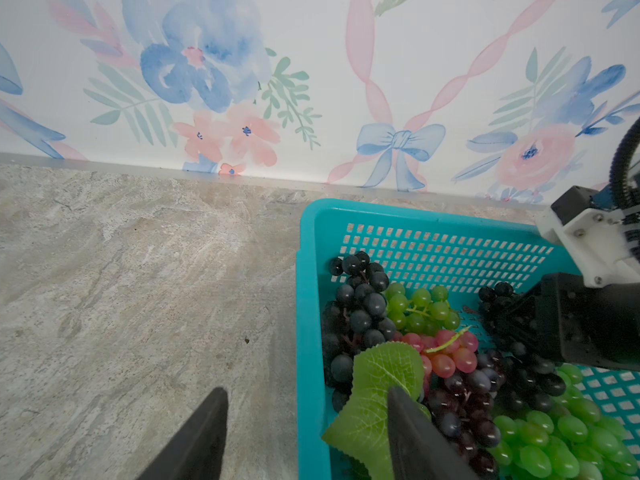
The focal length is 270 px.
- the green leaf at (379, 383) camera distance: 6.2 in
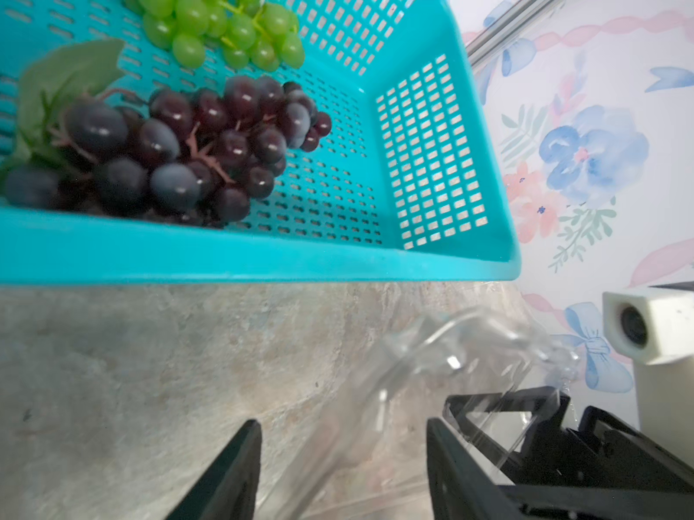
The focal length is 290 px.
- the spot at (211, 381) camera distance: 6.3 in
